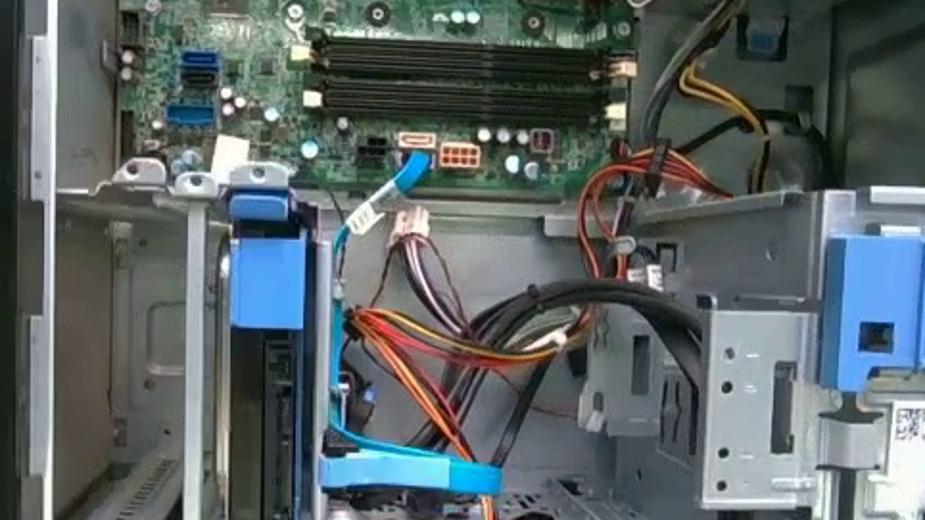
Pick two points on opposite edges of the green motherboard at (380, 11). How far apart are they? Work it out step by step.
Actual span ≈ 24.1 cm
Opposite edges: (121, 6), (632, 17)
Span in the image = sqrt((632 - 121)^2 + (17 - 6)^2) = 511 px
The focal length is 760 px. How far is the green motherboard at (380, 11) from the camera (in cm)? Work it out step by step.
Distance = focal length * actual span / span in the image = 760 * 24.1 / 511 = 35.8 cm
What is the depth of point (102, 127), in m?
0.327
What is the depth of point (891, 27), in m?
0.341
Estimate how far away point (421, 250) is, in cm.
35.7
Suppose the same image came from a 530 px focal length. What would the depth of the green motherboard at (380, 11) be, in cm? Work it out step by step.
Distance = focal length * actual span / span in the image = 530 * 24.1 / 511 = 25.0 cm
